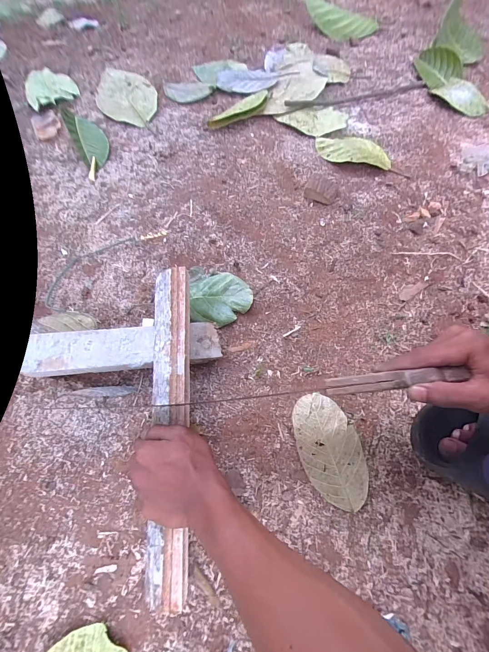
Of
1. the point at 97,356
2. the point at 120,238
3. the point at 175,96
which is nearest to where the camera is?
the point at 97,356

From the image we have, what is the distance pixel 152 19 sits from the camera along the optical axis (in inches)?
34.60

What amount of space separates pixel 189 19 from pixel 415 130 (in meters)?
0.75

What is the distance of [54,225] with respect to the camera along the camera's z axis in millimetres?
584

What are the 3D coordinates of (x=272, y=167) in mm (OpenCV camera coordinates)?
(60, -337, 623)

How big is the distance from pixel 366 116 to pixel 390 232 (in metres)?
0.34

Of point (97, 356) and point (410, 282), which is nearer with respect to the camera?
point (97, 356)

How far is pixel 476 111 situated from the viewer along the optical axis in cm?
65.2

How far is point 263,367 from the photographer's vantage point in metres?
0.46

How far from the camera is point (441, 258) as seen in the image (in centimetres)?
51.5

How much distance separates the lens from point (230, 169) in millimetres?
626

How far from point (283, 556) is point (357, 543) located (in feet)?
0.62

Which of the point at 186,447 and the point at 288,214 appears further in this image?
the point at 288,214

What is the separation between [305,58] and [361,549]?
1035mm

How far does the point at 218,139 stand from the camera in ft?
2.17

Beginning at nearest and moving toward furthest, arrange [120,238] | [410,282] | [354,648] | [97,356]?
1. [354,648]
2. [97,356]
3. [410,282]
4. [120,238]

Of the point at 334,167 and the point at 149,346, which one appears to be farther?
the point at 334,167

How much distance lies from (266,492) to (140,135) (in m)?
0.76

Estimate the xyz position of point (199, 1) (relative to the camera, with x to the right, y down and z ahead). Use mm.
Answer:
(-138, -986, 891)

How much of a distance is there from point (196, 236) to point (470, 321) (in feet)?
1.61

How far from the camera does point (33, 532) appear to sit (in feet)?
1.27

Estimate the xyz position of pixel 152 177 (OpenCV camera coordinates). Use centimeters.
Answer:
(-19.7, -31.9, 63.0)

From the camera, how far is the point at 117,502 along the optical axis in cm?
39.5
